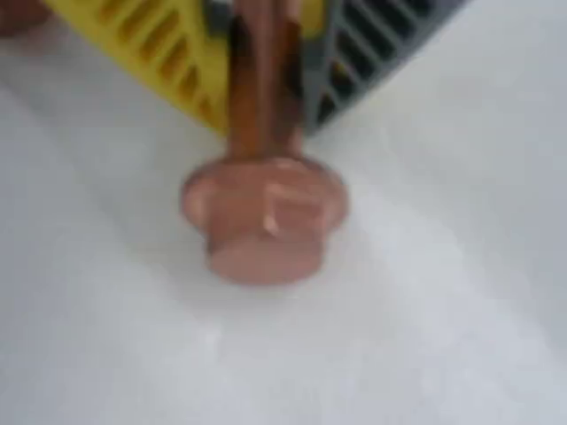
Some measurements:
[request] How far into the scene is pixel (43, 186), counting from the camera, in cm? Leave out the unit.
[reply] 10.9
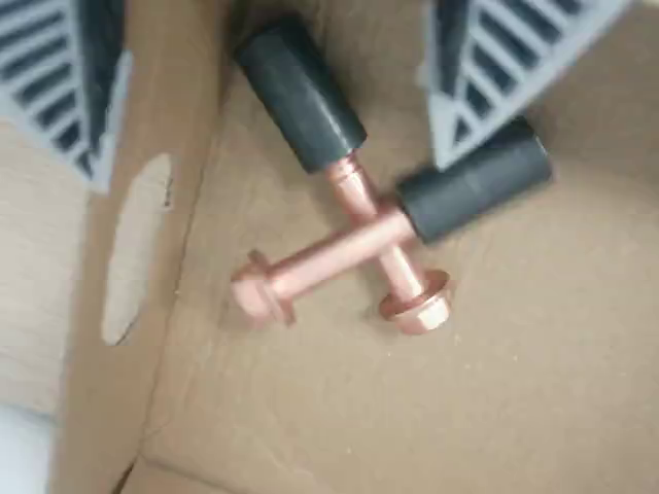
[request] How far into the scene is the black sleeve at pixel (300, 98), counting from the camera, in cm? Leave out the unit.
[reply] 13.1
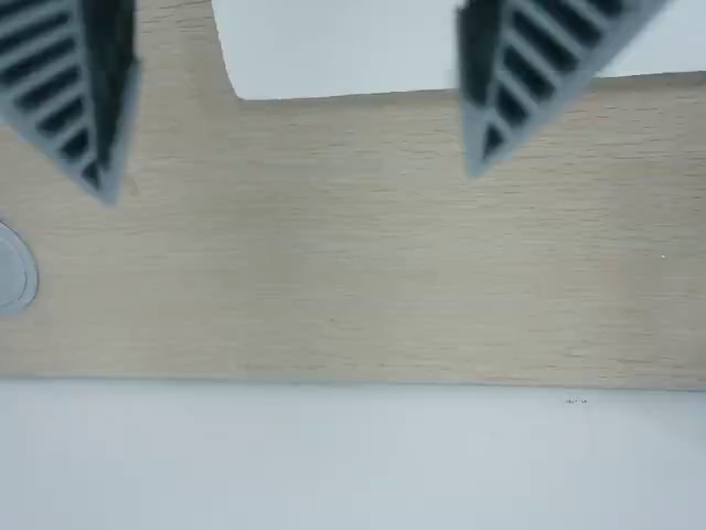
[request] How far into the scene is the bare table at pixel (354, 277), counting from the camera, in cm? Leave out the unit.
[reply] 36.8
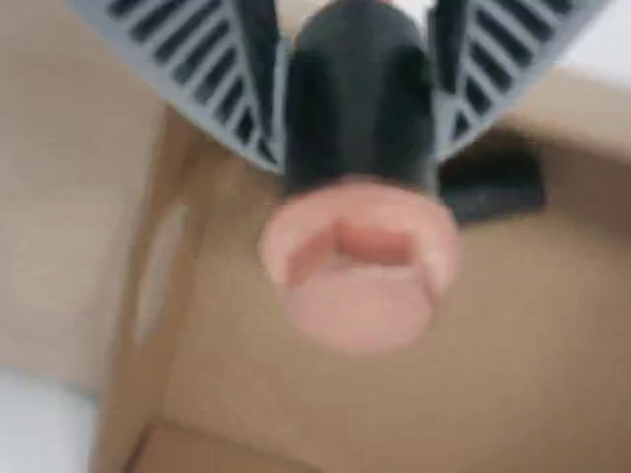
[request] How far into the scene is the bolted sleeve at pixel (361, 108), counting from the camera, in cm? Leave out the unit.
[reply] 10.4
